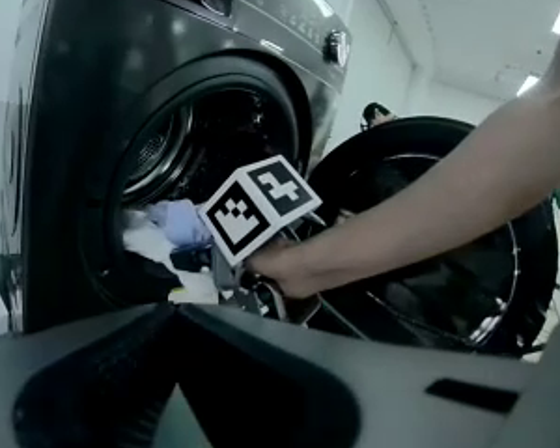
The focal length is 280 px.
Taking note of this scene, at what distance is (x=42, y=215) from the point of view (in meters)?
0.227

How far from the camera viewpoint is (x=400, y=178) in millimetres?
483

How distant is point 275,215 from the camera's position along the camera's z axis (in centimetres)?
24.1

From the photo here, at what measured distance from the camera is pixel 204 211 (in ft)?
0.886

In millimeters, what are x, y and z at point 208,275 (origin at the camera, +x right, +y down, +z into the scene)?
(-79, 60, 321)

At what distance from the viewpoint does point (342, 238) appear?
0.265 metres

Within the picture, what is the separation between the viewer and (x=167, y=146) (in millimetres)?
828

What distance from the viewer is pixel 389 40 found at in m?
3.458

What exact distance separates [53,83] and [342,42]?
0.519m

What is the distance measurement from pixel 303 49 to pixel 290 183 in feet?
0.914

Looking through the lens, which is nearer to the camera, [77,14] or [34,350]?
[34,350]

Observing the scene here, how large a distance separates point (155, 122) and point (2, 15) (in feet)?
2.602

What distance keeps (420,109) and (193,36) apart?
6621 mm

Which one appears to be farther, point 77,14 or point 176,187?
point 176,187

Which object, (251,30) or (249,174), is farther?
(251,30)

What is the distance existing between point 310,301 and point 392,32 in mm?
4449

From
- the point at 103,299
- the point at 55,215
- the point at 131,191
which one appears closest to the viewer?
the point at 55,215

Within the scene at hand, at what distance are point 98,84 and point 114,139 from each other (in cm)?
6.4

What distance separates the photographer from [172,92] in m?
0.279

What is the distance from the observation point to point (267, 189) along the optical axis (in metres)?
0.251

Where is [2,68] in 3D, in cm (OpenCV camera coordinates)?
(-75.9, -42.8, 45.3)

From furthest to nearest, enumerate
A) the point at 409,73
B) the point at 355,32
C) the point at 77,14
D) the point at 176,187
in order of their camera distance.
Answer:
the point at 409,73
the point at 355,32
the point at 176,187
the point at 77,14

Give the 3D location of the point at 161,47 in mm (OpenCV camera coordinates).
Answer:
(-110, -179, 231)
